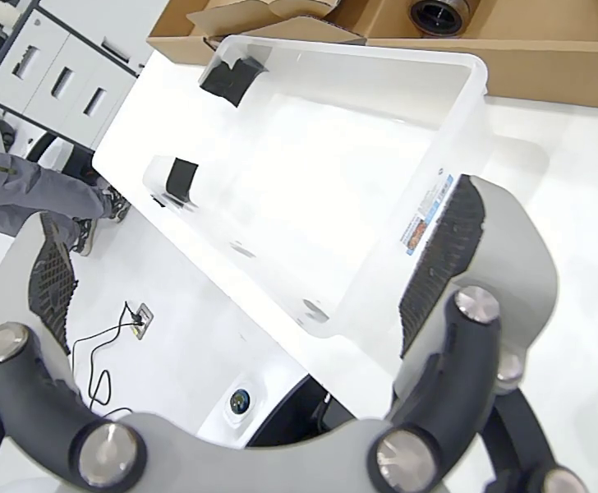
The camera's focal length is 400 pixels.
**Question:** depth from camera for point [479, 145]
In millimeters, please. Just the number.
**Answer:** 277

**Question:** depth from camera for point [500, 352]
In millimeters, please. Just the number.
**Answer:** 85

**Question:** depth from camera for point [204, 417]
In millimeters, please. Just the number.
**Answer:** 1442

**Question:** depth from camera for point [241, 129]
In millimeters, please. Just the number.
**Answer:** 505

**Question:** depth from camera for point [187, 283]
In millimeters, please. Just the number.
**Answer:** 1691

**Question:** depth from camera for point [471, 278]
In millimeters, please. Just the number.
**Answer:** 85

